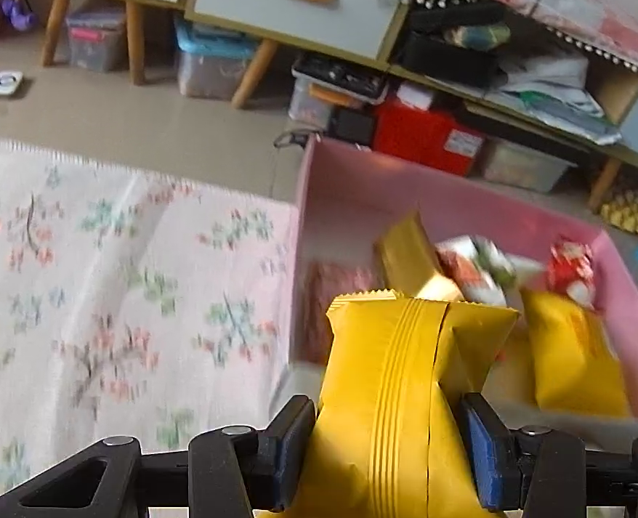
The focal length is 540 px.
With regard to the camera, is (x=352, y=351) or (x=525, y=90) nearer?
(x=352, y=351)

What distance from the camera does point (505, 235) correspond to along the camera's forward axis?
0.40m

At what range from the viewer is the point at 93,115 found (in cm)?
94.1

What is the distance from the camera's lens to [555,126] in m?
1.00

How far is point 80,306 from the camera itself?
10.46 inches

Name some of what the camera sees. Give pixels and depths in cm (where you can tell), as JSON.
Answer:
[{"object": "pink box", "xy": [317, 181]}, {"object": "yellow snack packet", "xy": [397, 407], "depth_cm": 12.0}]

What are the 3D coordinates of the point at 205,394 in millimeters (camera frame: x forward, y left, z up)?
(252, 56, -64)

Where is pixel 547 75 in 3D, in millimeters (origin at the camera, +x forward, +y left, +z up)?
(1007, -462, 385)

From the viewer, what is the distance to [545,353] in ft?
0.94

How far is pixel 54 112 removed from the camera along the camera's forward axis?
911 mm

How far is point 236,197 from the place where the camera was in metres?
0.36

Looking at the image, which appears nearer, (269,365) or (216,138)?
(269,365)

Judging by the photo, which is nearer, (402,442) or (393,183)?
(402,442)

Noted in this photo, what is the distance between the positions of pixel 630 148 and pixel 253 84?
0.83m

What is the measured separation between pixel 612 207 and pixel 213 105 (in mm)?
983

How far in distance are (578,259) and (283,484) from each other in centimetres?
34.2

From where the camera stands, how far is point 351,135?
891 mm

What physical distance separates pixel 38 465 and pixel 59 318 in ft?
0.27
